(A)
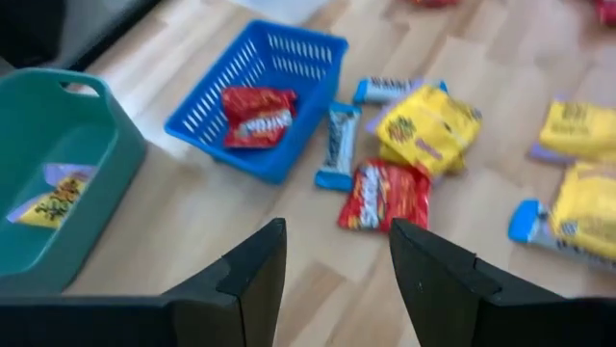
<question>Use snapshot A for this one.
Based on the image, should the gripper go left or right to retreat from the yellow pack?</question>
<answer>Left</answer>
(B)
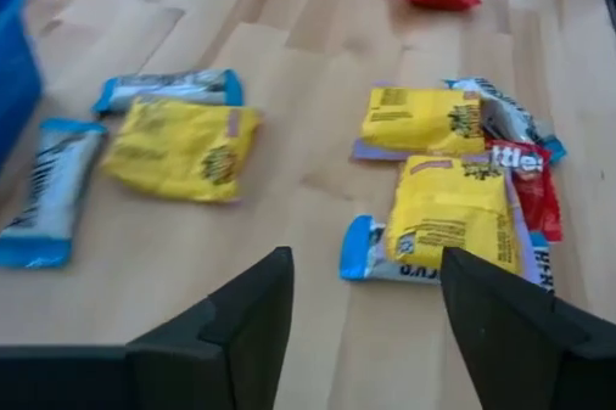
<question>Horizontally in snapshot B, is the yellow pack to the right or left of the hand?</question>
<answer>Left</answer>
